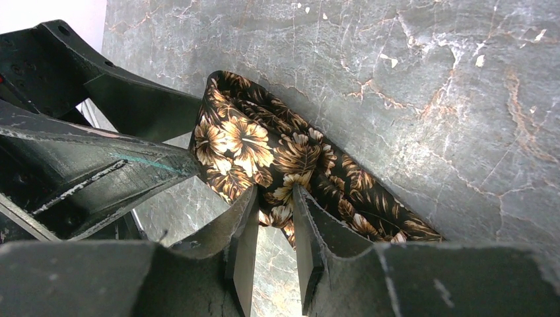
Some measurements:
(1) Identify the one closer to the camera: the surface at (198, 72) or the surface at (28, 121). Answer in JSON.
Solution: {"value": "surface at (28, 121)"}
(2) distance from the surface at (28, 121) to the surface at (36, 123), in metres? Answer in JSON.
Solution: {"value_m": 0.003}
(3) which is deeper the surface at (473, 75) or the surface at (235, 257)
Answer in JSON.
Solution: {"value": "surface at (473, 75)"}
(4) Find the distance between the surface at (518, 76) and the surface at (181, 18). (in metres) Answer in JSON.
Solution: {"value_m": 0.252}
(5) Judge whether the surface at (181, 18) lies more than 0.2 m away from the camera. Answer in JSON.
Solution: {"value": true}
